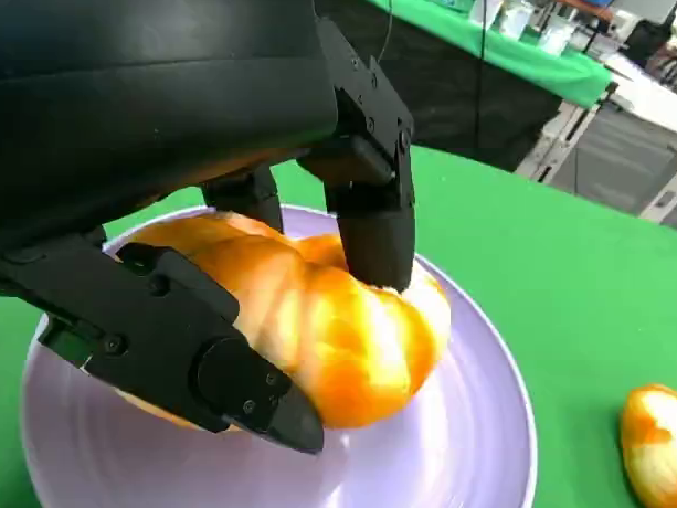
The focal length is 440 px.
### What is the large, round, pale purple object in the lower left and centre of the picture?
A plate

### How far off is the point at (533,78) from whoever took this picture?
819 mm

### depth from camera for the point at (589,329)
295 mm

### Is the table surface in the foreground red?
No, it is not.

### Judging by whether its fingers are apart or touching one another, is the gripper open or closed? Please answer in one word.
Open

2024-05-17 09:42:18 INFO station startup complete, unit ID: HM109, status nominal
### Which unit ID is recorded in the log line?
HM109

